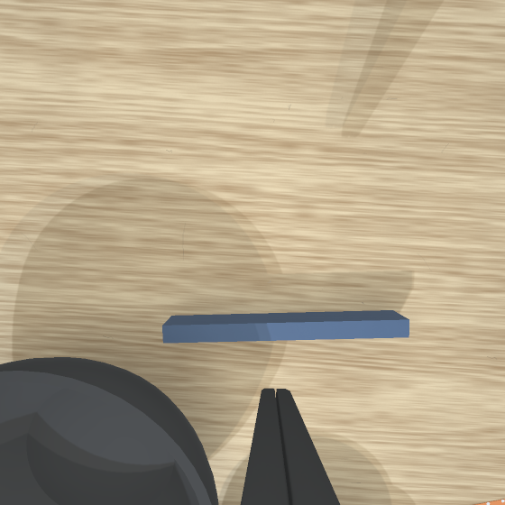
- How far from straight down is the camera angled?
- ~5 deg
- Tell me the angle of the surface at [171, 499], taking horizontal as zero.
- ~41 deg
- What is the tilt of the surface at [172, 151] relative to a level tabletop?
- ~0 deg
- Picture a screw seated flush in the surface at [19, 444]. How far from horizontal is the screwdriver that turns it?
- ~49 deg
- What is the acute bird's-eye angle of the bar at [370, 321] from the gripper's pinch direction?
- ~4 deg
